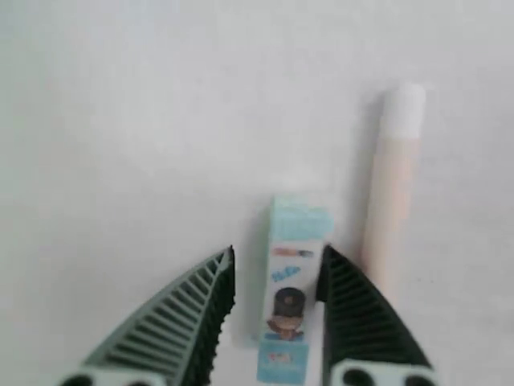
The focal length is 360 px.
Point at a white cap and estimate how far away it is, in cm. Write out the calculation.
Location: (404, 102)
Edges: (399, 137), (406, 83)
Size in the image = √((406 − 399)² + (137 − 83)²) = 54 px
Real size ≈ 1.8 cm
Depth = focal length × real size / size in the image = 360 × 1.8 / 54 = 12.0 cm
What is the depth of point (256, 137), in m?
0.132
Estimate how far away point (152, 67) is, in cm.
13.5
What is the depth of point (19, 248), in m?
0.153
